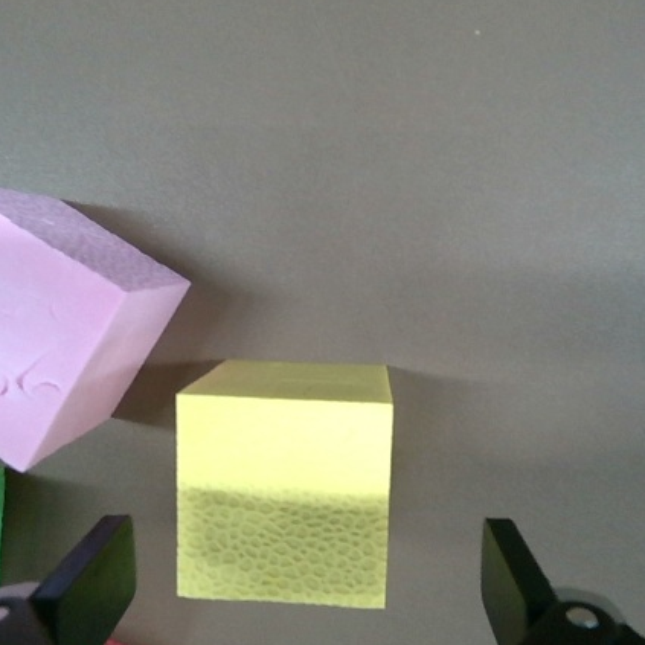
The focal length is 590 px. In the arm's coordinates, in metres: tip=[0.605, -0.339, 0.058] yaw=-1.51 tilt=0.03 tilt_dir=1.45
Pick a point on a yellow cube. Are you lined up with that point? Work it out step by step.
Yellow cube: at (282, 482)
Spot straight below the gripper: (308, 547)
Error right in the image ≈ -0.007 m
Error up in the image ≈ 0.019 m
Image right, in the arm's axes = (cos(yaw), sin(yaw)) = (cos(-1.51), sin(-1.51)) = (0.061, -0.998)
Image up, in the arm's axes = (-sin(yaw), cos(yaw)) = (0.998, 0.061)
Move = error right * image right + error up * image up = -0.007 * (0.061, -0.998) + 0.019 * (0.998, 0.061) = (0.019, 0.008) m
New position = tip + move = (0.605, -0.339) + (0.019, 0.008) = (0.624, -0.331) m
Length of the move = sqrt(0.019^2 + 0.008^2) = 0.021 m
Lined up (within 0.02 m)? 0.021 >= 0.02, so no
